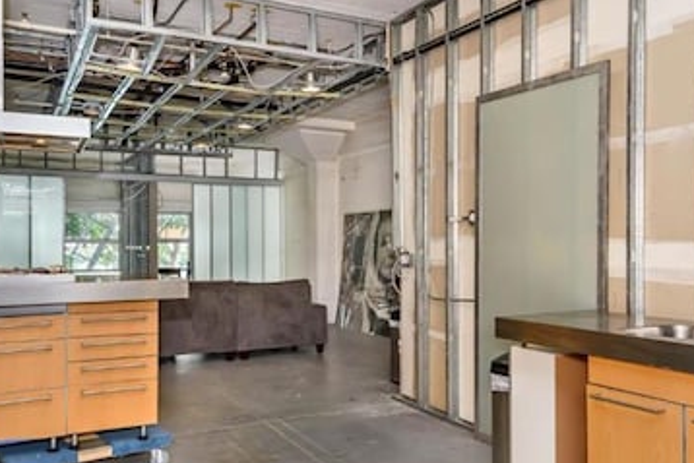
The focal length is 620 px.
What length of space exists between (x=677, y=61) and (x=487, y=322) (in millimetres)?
1882

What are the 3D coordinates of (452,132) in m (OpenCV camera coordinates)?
(0.76, -0.71, 4.52)

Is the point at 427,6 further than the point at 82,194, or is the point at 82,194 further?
the point at 82,194

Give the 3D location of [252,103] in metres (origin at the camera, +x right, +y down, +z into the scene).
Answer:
(-1.07, -1.45, 7.19)

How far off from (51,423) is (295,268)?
7847 millimetres

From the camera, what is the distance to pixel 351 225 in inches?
391

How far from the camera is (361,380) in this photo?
19.2ft

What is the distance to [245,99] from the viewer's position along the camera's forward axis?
745cm

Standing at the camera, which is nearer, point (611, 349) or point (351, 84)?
point (611, 349)

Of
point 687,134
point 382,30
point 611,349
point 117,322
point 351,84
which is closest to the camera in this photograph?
point 611,349

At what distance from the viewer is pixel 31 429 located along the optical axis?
3.31 metres

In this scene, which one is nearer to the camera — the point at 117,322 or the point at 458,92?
the point at 117,322

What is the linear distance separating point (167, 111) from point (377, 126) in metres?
2.95

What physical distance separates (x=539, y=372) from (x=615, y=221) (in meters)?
0.93

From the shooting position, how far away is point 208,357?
6963 millimetres

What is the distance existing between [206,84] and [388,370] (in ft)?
10.9

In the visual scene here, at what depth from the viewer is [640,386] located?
236 centimetres

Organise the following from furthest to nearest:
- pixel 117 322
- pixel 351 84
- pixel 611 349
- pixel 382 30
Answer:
pixel 351 84 > pixel 382 30 > pixel 117 322 > pixel 611 349

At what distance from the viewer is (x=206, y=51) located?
530 centimetres

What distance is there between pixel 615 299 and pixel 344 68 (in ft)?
11.5

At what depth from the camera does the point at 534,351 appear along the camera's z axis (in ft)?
9.78

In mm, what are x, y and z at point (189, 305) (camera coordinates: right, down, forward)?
(-1710, 802, 6731)

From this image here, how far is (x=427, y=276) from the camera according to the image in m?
4.79
